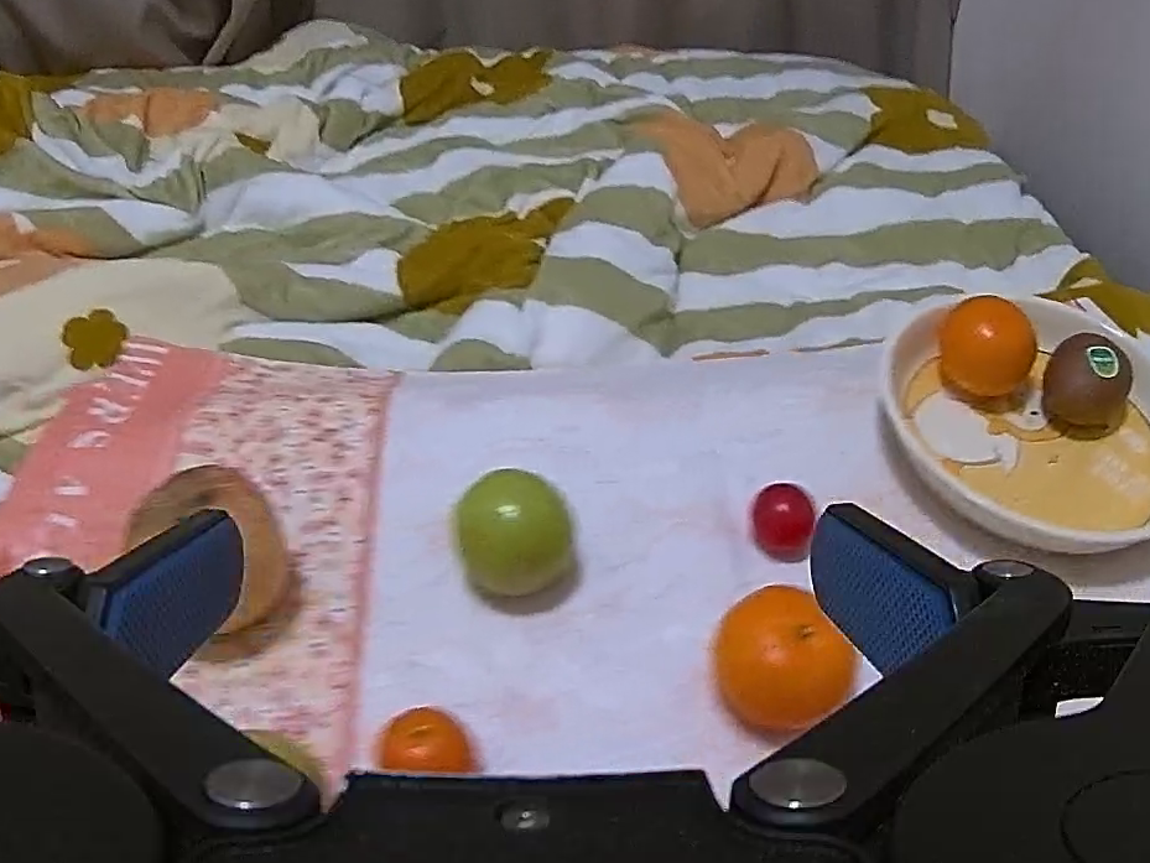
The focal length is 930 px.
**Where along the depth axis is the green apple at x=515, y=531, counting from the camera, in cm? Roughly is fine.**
37 cm

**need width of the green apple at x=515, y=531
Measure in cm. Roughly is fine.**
5 cm

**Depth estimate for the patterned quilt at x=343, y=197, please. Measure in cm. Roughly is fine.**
101 cm

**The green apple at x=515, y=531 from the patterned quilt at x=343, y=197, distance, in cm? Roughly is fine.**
70 cm

